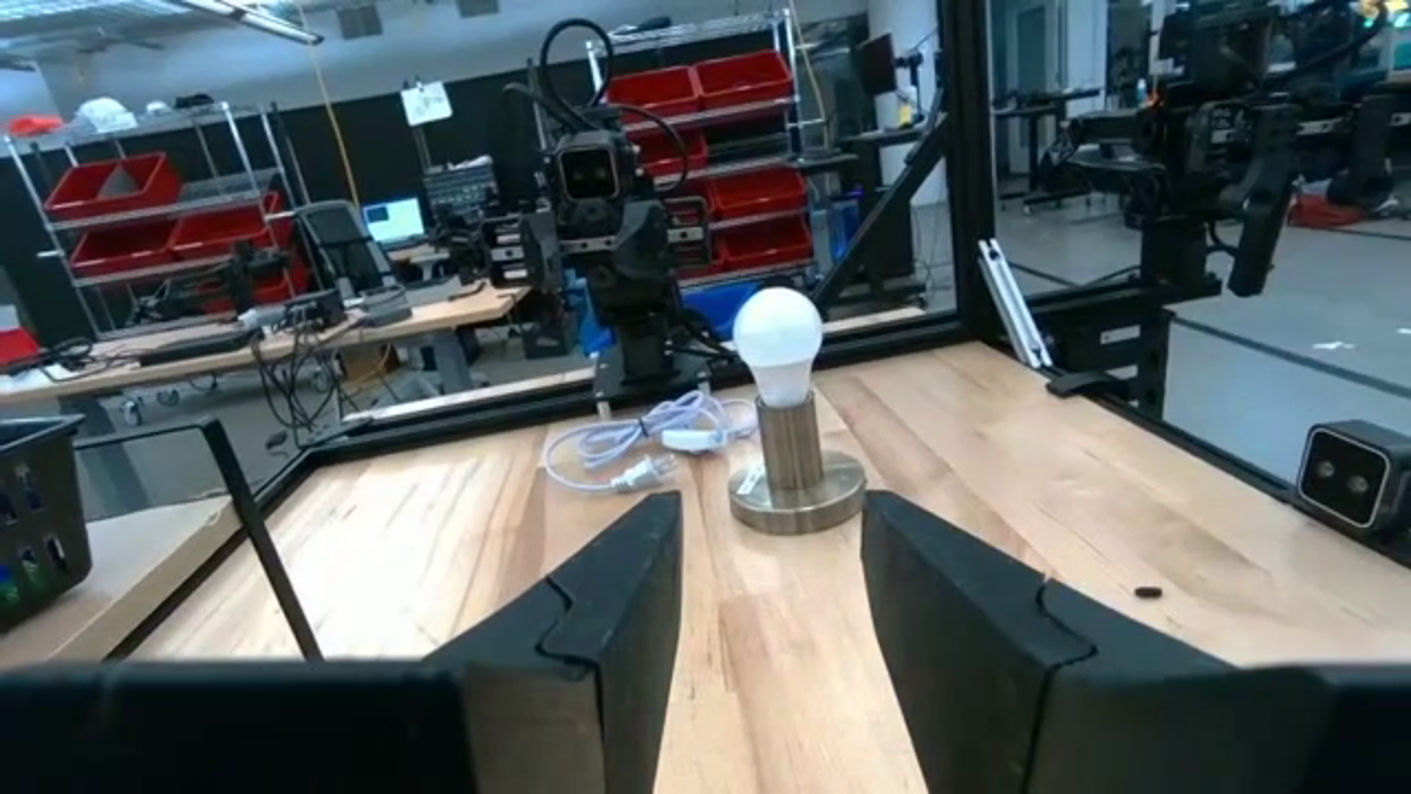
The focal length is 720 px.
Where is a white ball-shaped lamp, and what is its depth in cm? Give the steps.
Location: (777, 320)
Edge pixels: (778, 287), (778, 406)
Span in the image = 406 − 287 = 119 px
Actual span ≈ 7.8 cm
Depth = focal length × actual span ÷ span in the image = 720 × 7.8 ÷ 119 = 47.2 cm
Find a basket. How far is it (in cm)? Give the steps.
Location: (47, 559)
Edge pixels: (46, 420), (46, 607)
Span in the image = 607 − 420 = 187 px
Actual span ≈ 6.0 cm
Depth = focal length × actual span ÷ span in the image = 720 × 6.0 ÷ 187 = 23.1 cm
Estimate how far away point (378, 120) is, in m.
4.432
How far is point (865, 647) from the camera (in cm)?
36.0
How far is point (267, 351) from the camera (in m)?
1.890
